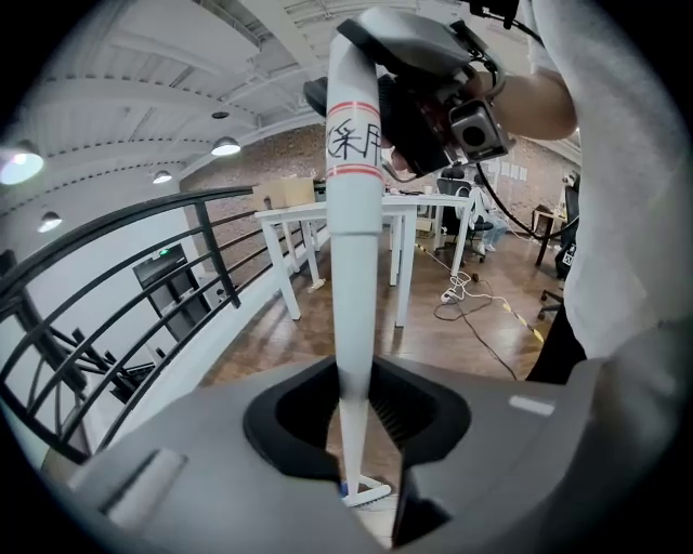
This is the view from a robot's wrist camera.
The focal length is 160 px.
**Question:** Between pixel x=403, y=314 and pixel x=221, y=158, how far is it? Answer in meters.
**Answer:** 5.825 meters or so.

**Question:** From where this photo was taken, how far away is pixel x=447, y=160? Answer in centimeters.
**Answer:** Somewhere near 12.2 centimeters.

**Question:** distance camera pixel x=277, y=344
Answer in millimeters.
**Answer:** I'd estimate 959 millimeters.

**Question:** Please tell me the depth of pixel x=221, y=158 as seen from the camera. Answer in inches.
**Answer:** It's about 131.3 inches away.

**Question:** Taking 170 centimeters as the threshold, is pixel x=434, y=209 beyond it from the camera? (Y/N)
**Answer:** Y

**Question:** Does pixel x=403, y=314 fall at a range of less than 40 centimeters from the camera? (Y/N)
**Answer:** N

